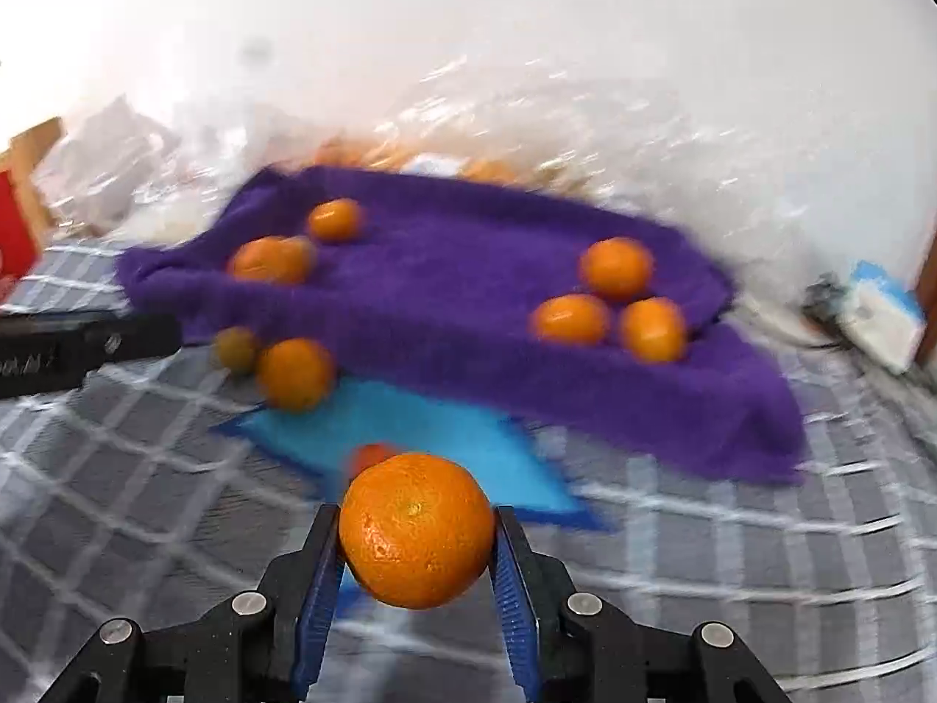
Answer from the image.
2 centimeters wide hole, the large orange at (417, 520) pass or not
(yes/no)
No

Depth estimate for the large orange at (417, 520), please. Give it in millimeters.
99 millimeters

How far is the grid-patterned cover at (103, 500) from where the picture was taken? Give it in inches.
6 inches

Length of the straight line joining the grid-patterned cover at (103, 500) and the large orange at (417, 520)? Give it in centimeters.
15 centimeters

